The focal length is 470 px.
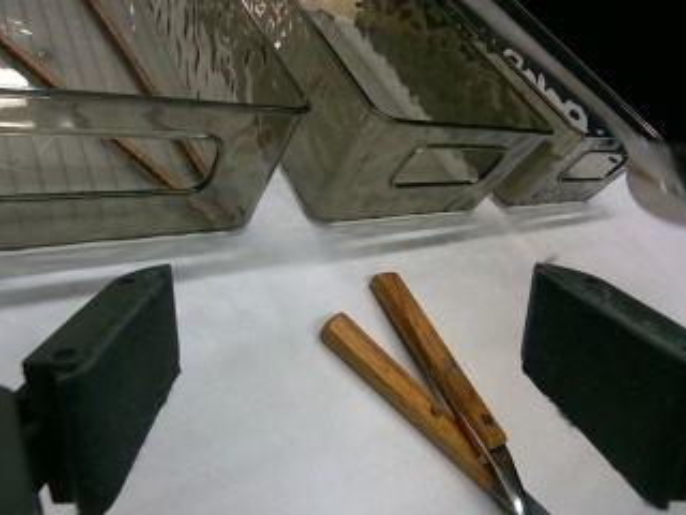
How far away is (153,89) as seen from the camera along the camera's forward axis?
0.261m

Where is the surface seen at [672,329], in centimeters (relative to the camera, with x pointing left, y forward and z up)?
(-4.2, 6.1, -0.9)

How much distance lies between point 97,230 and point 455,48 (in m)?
0.297

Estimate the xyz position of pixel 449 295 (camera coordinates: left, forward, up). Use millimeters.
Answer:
(-62, 279, -22)

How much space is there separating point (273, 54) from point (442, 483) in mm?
199

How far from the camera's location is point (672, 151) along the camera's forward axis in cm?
17.6

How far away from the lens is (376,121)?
21.3 cm

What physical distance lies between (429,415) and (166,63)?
0.839 feet

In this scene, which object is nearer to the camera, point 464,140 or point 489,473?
point 489,473

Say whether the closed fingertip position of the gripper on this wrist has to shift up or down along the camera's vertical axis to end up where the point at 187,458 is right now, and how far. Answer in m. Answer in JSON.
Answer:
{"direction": "down", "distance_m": 0.062}

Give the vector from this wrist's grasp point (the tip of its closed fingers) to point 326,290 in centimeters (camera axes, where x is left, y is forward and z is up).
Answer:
(1.1, 12.2, -0.9)

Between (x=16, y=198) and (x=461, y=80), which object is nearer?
(x=16, y=198)

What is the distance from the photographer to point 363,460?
18.9cm

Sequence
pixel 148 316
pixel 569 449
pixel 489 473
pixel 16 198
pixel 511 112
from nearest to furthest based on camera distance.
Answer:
pixel 148 316 → pixel 16 198 → pixel 489 473 → pixel 569 449 → pixel 511 112

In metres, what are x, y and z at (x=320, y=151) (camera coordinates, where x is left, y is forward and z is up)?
(0.012, 0.245, 0.056)

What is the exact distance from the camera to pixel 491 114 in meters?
0.333

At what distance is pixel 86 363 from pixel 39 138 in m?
0.198

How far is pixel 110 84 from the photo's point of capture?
0.251 meters

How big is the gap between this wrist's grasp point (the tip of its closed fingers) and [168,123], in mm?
92

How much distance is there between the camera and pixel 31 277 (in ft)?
0.557

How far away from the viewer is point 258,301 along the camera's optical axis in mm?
213

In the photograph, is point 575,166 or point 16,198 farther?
point 575,166

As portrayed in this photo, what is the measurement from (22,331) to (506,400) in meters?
0.224

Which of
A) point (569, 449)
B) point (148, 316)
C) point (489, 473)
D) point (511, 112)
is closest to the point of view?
point (148, 316)

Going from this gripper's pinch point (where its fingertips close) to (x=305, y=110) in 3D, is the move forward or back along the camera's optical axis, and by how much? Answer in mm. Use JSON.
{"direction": "forward", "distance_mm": 71}

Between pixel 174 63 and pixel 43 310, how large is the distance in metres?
0.189

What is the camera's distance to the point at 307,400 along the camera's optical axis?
0.194 meters
